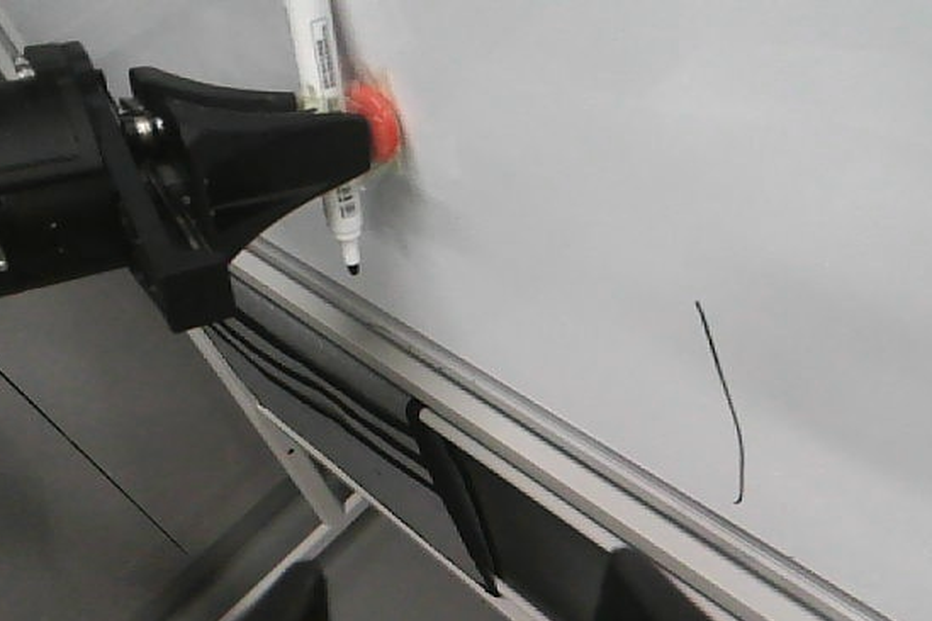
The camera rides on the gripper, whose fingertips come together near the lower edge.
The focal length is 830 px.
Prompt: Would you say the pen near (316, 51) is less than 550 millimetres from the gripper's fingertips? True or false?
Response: True

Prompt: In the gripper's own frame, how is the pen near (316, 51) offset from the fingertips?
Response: Left by 49 millimetres, up by 78 millimetres and forward by 204 millimetres

